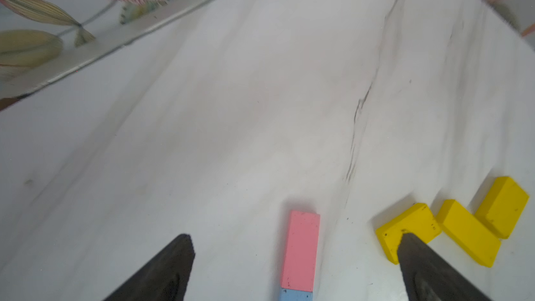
**Quick check: width of the pink block near column 300, row 251?**
29mm.

**Range to the pink block near column 300, row 251?**
197mm.

